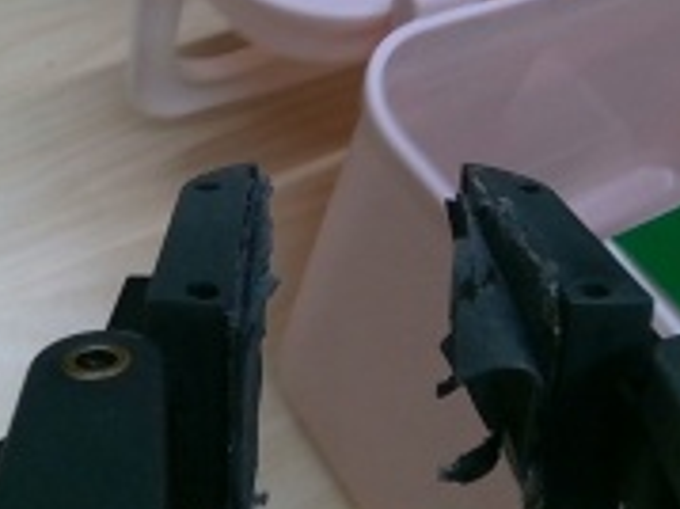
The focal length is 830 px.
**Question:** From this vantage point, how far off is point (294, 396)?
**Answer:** 24.9 centimetres.

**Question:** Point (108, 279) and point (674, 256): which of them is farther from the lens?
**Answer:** Point (108, 279).

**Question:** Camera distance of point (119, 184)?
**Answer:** 28.6 centimetres.

